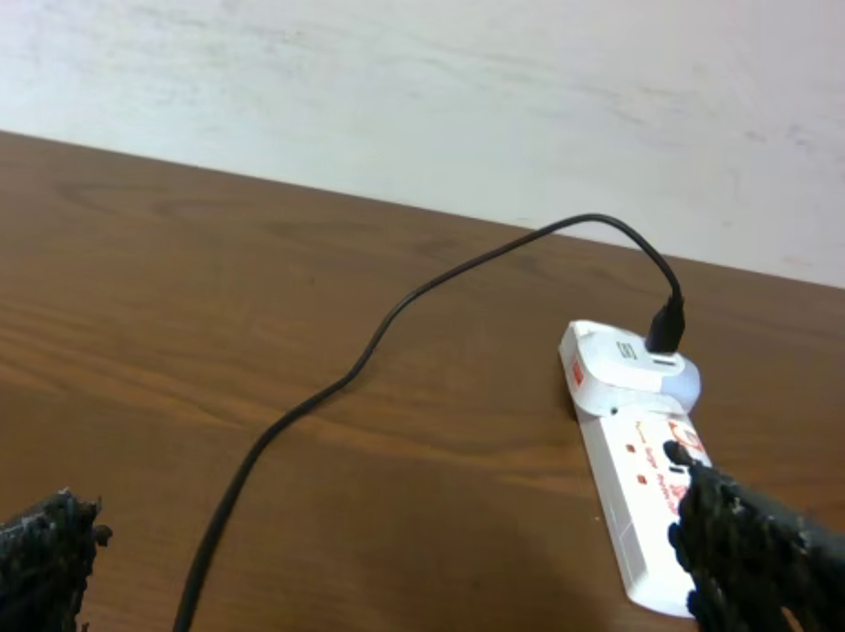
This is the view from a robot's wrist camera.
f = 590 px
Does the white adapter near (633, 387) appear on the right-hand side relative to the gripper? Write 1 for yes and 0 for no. 1
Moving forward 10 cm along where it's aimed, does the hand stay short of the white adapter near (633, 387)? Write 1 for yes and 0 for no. 1
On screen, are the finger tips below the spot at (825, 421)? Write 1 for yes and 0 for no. 1
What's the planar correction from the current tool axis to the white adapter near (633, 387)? 14.6 cm to the right and 9.6 cm down
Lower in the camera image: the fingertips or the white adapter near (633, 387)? the fingertips
